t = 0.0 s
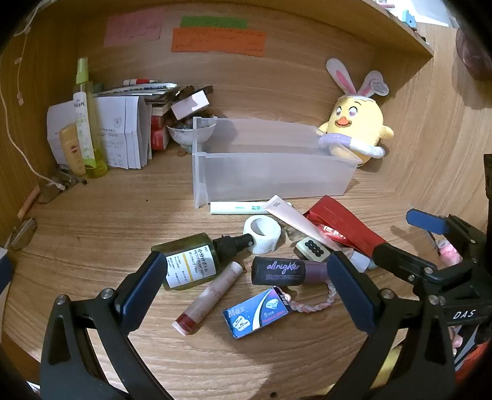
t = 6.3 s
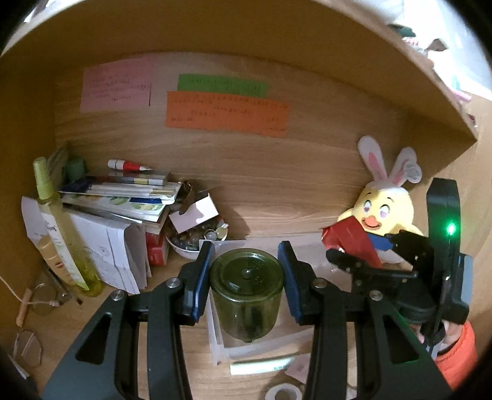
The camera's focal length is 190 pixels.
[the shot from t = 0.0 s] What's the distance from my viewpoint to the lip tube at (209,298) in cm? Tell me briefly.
Somewhere near 14.1 centimeters.
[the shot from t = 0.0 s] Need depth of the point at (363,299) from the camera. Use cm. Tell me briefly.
6.2 centimeters from the camera.
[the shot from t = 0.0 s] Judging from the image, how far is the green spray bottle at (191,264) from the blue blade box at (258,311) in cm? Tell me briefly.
Best guess: 6.5 centimeters.
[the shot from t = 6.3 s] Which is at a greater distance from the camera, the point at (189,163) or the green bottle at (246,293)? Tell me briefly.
It's the point at (189,163).
